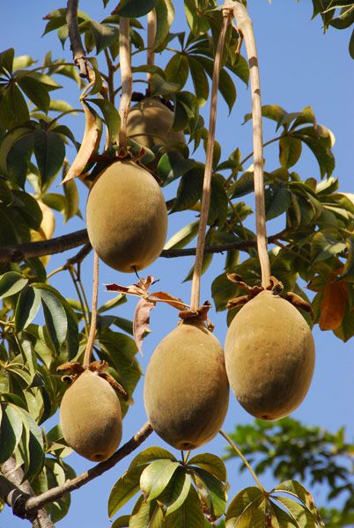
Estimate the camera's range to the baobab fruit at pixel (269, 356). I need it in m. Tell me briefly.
About 1.52 m from the camera.
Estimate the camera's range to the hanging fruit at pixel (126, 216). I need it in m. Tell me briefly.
About 1.66 m from the camera.
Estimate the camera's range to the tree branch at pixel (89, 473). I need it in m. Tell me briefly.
About 1.88 m from the camera.
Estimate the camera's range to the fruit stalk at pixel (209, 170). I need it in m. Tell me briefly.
About 1.68 m from the camera.
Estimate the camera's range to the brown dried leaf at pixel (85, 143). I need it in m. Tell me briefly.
About 1.77 m from the camera.
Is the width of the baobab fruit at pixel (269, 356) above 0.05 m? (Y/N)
Y
